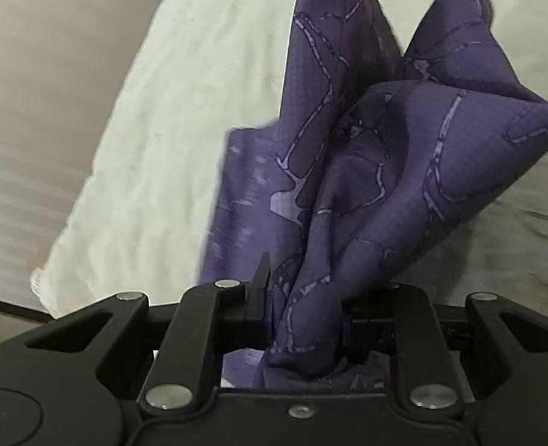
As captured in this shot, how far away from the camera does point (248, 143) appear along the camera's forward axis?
458 millimetres

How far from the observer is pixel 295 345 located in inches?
3.85

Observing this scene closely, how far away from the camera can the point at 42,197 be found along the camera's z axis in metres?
1.743

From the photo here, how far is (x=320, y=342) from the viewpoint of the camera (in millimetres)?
97

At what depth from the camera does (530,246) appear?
213 millimetres

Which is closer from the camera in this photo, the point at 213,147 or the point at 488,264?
the point at 488,264

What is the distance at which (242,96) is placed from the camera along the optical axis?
0.540m

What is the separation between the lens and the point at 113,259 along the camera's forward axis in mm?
725

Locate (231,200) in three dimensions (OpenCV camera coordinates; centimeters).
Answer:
(-4.2, -2.2, 44.6)

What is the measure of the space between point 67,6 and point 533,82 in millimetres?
1821

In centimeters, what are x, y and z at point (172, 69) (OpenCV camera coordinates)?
(-18.6, -27.1, 75.6)

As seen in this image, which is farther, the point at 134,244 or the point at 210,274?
the point at 134,244

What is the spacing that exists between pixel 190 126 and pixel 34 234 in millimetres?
1488

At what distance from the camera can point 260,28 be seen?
1.800 feet

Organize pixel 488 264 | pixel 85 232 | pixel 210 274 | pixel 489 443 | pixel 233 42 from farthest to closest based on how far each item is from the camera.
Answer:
pixel 85 232, pixel 233 42, pixel 210 274, pixel 488 264, pixel 489 443

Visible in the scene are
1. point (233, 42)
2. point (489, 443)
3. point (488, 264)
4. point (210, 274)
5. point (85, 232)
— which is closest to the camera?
point (489, 443)

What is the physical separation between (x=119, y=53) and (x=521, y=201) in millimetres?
1819

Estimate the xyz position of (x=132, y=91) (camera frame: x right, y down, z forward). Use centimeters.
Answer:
(-30.5, -27.2, 89.2)

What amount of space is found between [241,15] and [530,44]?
0.460m

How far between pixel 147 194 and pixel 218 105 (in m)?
0.208

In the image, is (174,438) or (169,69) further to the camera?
(169,69)

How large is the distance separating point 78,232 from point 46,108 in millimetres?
1085

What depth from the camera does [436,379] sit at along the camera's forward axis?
6.4cm
